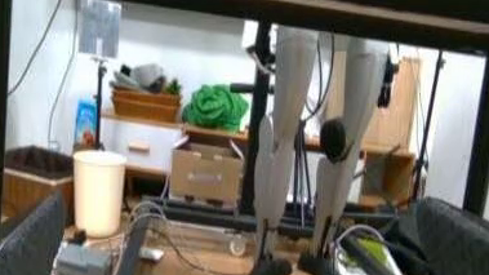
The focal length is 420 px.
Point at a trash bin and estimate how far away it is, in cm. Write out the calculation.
Location: (99, 169)
Edges: (75, 193), (121, 193)
Span in the image = 121 - 75 = 46 px
Physical span: about 21.4 cm
Depth = focal length * physical span / span in the image = 420 * 21.4 / 46 = 195.4 cm
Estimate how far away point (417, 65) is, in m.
2.397
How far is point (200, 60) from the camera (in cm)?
264.3
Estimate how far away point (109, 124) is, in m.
2.397
